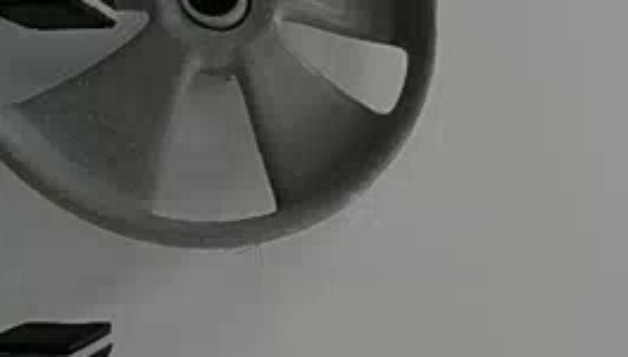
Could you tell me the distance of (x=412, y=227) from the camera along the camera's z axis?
41.4 cm

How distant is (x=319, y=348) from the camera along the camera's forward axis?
401 mm

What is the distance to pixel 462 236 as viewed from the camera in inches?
16.43

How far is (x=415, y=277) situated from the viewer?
1.351 ft

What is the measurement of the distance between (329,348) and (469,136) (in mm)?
206

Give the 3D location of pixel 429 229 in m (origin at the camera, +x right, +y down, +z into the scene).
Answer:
(0.094, 0.042, 0.415)

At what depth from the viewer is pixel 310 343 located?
40.0 cm

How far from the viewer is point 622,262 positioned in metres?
0.43

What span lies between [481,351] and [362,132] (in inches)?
8.55

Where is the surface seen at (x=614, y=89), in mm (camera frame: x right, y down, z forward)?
(267, -79, 438)

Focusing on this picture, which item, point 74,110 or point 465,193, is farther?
point 465,193

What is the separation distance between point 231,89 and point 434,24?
0.16m

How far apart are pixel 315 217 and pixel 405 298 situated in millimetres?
145

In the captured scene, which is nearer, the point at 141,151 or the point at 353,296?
the point at 141,151

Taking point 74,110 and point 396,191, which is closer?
point 74,110

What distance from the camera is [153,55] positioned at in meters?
0.29

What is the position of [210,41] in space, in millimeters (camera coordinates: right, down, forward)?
(-59, -78, 296)

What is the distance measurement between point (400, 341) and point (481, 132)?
184 millimetres

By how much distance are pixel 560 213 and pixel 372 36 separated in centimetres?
22.5

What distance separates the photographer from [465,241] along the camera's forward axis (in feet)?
1.37

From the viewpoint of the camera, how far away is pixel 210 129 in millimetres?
402
